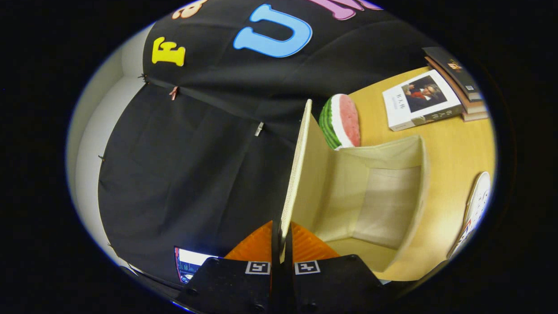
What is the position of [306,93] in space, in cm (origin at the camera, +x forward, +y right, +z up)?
(76.8, 15.3, 41.7)

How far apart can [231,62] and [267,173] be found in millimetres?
857

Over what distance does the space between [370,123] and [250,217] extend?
3.024 feet

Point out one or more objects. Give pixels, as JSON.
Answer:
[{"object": "monitor", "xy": [191, 263]}]

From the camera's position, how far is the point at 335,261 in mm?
61

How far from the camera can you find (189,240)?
643 millimetres

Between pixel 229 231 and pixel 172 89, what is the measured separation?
124.7cm

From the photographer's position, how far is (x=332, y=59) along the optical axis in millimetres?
507

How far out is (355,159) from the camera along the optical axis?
315mm

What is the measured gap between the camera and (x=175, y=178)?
0.72 meters

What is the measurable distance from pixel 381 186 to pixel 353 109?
13.22 inches

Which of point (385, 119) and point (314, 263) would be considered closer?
point (314, 263)

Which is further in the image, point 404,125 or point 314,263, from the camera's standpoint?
point 404,125

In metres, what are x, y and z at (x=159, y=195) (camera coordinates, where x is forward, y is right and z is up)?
(0.645, -0.728, -0.257)

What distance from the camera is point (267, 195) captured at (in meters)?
0.99

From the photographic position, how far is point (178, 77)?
722 mm

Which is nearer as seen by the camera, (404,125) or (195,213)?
(404,125)

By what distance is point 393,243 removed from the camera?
0.21 meters
